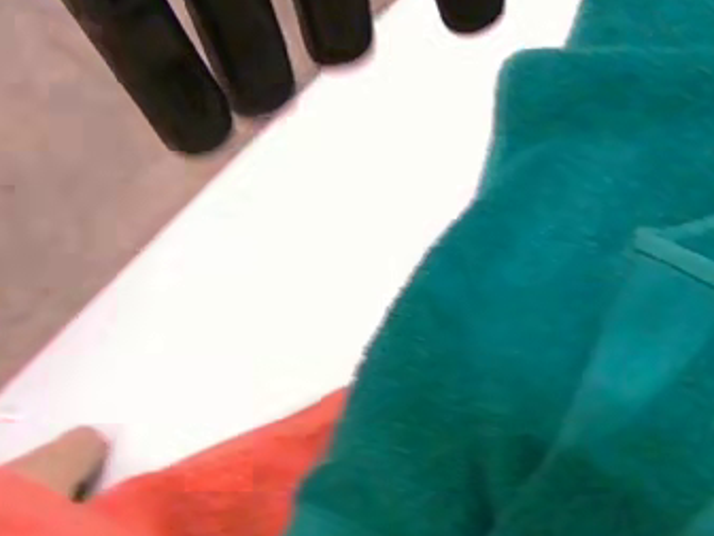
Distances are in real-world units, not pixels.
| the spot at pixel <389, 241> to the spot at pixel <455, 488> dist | 7.4 inches. |
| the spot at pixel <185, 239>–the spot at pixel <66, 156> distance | 4.1 inches. |
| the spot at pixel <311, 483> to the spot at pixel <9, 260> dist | 16.0 inches. |
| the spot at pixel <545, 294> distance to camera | 13.1 inches. |
